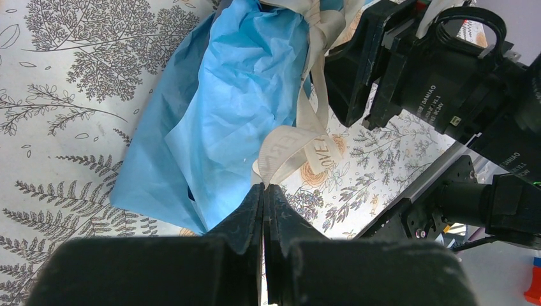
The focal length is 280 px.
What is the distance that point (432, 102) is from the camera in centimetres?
17.9

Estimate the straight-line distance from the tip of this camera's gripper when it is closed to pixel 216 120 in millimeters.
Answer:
79

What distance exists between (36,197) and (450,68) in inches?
11.54

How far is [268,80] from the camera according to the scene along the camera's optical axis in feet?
0.71

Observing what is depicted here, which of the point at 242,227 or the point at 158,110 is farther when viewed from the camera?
the point at 158,110

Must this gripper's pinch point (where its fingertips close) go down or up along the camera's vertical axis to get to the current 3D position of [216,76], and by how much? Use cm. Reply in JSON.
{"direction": "up", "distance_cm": 7.8}

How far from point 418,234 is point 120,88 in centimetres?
41.4

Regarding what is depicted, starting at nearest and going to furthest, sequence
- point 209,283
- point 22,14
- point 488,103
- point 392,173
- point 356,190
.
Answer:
point 209,283
point 488,103
point 22,14
point 356,190
point 392,173

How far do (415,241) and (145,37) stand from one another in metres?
0.26

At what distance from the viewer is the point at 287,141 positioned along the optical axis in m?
0.15

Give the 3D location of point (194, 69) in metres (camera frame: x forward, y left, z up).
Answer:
(0.222, 0.062, 0.070)

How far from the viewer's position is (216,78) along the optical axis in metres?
0.21

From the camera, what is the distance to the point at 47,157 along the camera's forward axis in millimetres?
198

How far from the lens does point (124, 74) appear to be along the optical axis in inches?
8.80

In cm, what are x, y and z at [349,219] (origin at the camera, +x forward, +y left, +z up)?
(34.2, -9.7, -8.0)

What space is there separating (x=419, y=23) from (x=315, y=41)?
0.08m

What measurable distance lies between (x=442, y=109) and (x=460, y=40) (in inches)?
1.78

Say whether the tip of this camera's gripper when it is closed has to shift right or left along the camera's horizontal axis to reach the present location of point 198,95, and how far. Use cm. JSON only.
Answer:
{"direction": "left", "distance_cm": 5.0}

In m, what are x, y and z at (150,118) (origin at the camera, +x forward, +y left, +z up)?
(0.207, 0.092, 0.029)

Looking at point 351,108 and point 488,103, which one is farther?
point 351,108

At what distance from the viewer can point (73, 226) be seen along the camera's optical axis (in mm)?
204

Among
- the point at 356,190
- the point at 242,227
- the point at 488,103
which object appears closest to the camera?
the point at 242,227

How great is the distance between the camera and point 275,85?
0.717 ft

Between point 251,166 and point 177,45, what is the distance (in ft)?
0.43

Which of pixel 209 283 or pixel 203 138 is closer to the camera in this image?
pixel 209 283

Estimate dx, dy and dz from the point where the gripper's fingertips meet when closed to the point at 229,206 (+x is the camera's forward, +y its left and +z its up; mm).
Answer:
(58, 29, -19)

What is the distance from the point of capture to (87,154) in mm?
210
